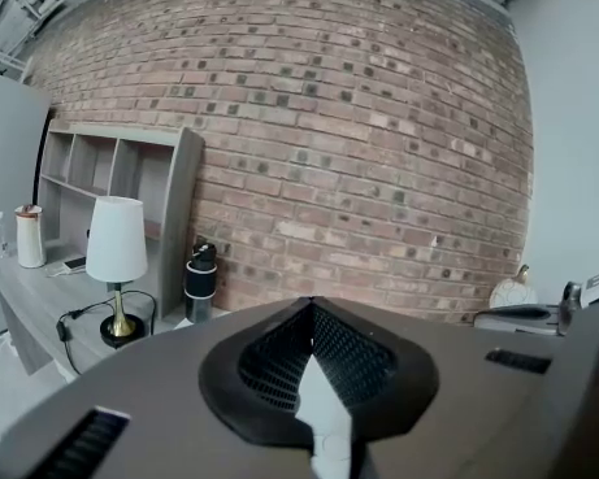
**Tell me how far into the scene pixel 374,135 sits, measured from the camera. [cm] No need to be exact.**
54 centimeters

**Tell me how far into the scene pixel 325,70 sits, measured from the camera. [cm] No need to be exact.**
51 centimeters

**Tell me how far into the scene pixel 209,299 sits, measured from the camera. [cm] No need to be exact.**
58 centimeters

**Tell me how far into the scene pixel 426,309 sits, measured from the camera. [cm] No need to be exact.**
65 centimeters

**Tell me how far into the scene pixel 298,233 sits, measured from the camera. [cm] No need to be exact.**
62 centimeters

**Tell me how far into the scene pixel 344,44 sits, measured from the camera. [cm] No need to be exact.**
48 centimeters

